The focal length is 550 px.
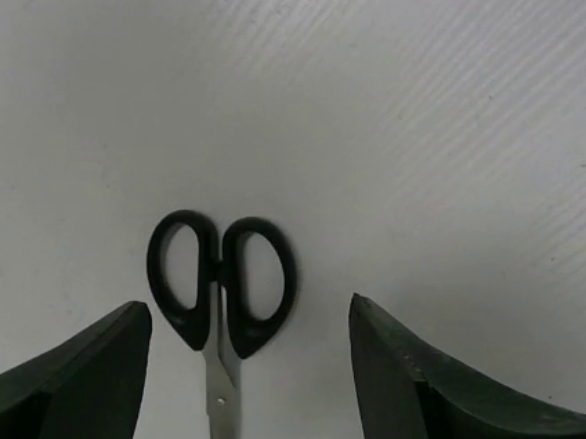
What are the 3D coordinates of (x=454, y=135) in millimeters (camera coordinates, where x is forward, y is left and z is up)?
(195, -56, 29)

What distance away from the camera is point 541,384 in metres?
0.210

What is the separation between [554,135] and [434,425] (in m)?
0.144

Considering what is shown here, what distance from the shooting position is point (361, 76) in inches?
7.77

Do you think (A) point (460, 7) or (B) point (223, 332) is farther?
(B) point (223, 332)

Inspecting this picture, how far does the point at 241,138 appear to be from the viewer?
213 mm

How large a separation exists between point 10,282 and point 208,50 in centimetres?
15.1

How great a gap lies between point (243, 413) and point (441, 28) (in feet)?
0.587

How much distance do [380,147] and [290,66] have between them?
0.044 meters

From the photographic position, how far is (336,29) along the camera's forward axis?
19.6 centimetres

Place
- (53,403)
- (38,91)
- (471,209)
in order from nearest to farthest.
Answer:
(53,403)
(471,209)
(38,91)

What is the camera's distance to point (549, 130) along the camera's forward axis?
0.188 m

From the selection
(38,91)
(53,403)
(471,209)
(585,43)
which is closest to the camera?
(53,403)

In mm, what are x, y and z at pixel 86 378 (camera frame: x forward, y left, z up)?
(94, 37, -28)

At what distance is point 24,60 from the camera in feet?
0.745

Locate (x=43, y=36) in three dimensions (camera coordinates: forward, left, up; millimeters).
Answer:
(222, 103, 76)

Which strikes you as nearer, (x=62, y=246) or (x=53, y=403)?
(x=53, y=403)

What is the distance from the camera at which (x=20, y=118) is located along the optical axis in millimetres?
235

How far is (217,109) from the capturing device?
0.698 feet

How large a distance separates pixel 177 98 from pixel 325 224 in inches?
3.01

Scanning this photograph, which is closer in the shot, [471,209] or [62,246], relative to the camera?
[471,209]

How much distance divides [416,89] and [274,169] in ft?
0.196

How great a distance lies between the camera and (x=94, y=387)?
98mm
